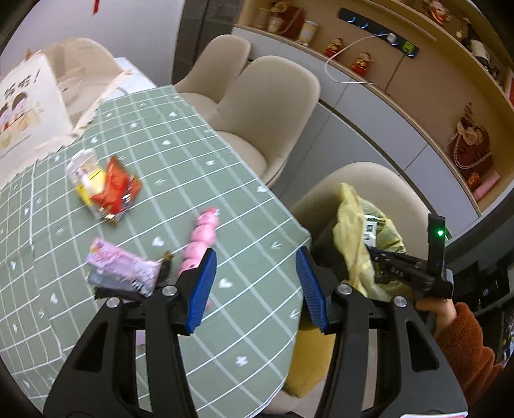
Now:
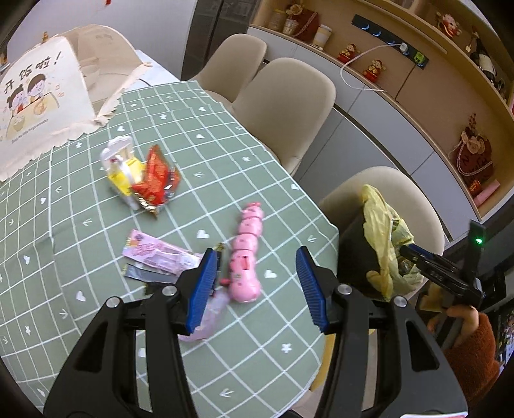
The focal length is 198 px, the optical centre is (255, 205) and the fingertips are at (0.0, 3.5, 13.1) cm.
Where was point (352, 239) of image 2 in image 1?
[325, 244]
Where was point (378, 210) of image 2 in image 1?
[350, 211]
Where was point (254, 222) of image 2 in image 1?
[206, 229]
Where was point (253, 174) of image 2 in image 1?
[217, 178]
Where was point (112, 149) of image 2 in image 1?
[76, 163]
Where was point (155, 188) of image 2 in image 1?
[112, 198]
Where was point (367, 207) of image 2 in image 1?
[340, 209]
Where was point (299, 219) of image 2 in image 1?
[263, 224]
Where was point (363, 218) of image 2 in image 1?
[336, 221]
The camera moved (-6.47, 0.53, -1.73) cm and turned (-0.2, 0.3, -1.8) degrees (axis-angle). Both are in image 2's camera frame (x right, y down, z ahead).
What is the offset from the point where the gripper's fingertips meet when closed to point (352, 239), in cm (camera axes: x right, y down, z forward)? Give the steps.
Same point in image 1: (325, 244)
Lens distortion: too large to triangulate
Estimated depth ≈ 32.0 cm
Right of the camera ≈ 17.6 cm
Down from the camera ≈ 6.2 cm
Offset = (right, down, depth) - fingertips = (17.6, 6.2, 32.0) - (0.0, 3.5, 13.1) = (17.6, 2.7, 18.9) cm
Between the fingers? no
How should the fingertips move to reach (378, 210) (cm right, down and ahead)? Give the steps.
Same point in image 1: (350, 211)
Lens distortion: too large to triangulate
Estimated depth ≈ 26.0 cm
Right of the camera ≈ 18.9 cm
Down from the camera ≈ 0.8 cm
Offset = (right, down, depth) - fingertips = (18.9, 0.8, 26.0) - (0.0, 3.5, 13.1) = (18.9, -2.7, 12.9) cm
Between the fingers? no
